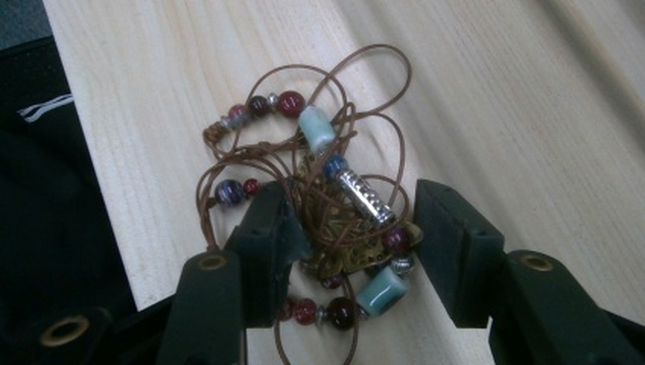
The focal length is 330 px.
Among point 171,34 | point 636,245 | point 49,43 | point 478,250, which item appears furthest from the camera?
point 49,43

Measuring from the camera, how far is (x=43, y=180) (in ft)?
0.65

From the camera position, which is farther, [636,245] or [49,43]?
[49,43]

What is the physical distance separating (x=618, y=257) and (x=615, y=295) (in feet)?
0.04

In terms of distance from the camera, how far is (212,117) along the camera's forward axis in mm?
121

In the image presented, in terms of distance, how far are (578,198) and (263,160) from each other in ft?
0.35

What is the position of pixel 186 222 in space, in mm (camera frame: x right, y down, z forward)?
(-46, 14, 113)

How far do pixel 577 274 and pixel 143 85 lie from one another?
0.542 ft

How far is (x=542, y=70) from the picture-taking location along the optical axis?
0.12 metres

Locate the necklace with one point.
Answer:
(335, 189)

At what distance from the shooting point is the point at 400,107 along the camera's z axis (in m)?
0.12

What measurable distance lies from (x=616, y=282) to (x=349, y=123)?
0.10 m

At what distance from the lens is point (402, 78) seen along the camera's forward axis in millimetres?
122

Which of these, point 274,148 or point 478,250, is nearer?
point 478,250

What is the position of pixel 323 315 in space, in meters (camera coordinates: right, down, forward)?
(0.000, 0.041, 0.102)

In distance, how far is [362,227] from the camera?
10.0cm

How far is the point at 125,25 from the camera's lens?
130mm

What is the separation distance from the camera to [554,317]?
0.05 meters
